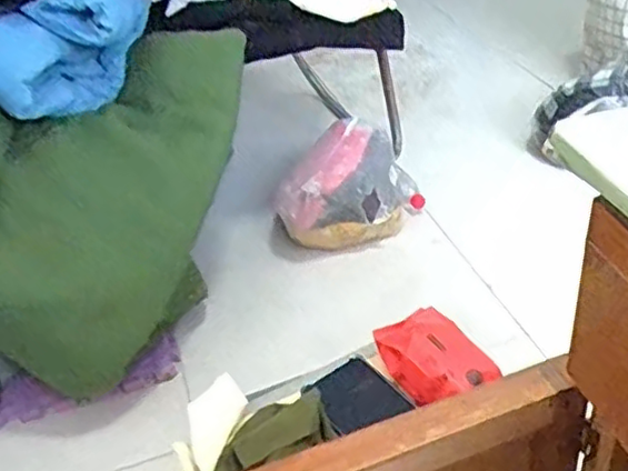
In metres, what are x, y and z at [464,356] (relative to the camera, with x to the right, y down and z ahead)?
(0.152, 0.122, 0.712)

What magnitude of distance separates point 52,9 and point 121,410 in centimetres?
68.4

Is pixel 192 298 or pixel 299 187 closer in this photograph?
pixel 192 298

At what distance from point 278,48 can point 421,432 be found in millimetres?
1128

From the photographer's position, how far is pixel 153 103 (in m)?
1.406

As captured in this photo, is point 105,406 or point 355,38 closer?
point 105,406

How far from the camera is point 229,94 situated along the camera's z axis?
1478 millimetres

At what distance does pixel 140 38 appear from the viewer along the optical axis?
1.435 meters

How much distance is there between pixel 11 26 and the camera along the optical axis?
1204 mm

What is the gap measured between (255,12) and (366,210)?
0.445 m

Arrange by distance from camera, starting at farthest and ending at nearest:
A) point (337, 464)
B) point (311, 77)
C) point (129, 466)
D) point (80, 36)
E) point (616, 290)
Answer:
1. point (311, 77)
2. point (80, 36)
3. point (129, 466)
4. point (337, 464)
5. point (616, 290)

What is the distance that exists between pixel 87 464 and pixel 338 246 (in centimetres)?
63.8

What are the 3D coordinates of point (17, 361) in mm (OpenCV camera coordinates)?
(-526, 227, 1354)

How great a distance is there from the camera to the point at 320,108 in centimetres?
218.1

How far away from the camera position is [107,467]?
1.184 meters

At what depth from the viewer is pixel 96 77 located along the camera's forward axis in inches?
57.33

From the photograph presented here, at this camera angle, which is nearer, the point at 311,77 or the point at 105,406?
the point at 105,406

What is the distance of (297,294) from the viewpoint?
1.459m

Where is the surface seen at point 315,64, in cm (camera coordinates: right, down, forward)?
(0.9, -51.5, 222.5)

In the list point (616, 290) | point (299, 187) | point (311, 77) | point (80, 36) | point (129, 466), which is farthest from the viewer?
point (311, 77)

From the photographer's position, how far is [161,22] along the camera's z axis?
145.8 cm

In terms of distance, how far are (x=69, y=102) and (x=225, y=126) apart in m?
0.284

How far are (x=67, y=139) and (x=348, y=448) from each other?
106.9 centimetres
